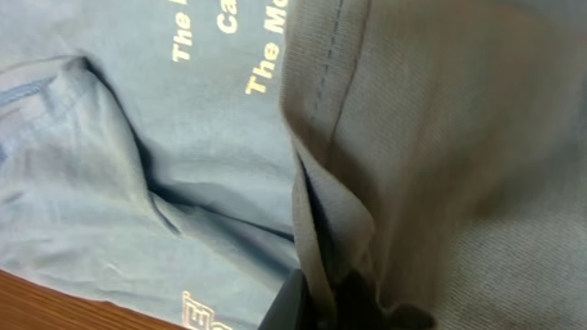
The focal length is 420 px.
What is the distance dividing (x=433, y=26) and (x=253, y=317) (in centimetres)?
15.7

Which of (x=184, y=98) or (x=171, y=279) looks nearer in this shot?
(x=184, y=98)

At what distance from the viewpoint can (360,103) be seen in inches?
5.30

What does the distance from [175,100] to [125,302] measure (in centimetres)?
12.4

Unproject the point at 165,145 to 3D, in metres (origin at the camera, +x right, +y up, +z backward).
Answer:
(-0.059, 0.009, -0.196)

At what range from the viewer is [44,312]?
0.28m

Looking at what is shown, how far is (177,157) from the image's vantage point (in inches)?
7.74

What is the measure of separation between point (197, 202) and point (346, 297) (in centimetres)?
13.7

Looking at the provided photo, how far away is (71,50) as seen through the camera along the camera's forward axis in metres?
0.20

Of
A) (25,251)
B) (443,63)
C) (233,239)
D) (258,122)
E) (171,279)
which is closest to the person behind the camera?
(443,63)

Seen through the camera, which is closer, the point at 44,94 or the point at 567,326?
the point at 567,326

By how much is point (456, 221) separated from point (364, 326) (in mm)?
90

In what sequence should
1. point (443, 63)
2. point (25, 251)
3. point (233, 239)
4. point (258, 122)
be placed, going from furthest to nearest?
point (25, 251)
point (233, 239)
point (258, 122)
point (443, 63)

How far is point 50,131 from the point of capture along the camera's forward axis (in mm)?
213

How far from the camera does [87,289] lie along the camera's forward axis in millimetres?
246

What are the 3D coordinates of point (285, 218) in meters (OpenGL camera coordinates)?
(-0.003, -0.024, -0.189)

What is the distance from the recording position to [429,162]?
14.0 cm

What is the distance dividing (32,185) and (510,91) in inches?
8.85

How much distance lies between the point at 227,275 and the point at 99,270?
3.10 inches

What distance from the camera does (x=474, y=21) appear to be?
13.2 cm

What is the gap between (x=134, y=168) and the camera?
196 millimetres

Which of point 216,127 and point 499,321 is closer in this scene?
point 499,321

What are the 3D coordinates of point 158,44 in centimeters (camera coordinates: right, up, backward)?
(-5.8, 5.2, -18.2)
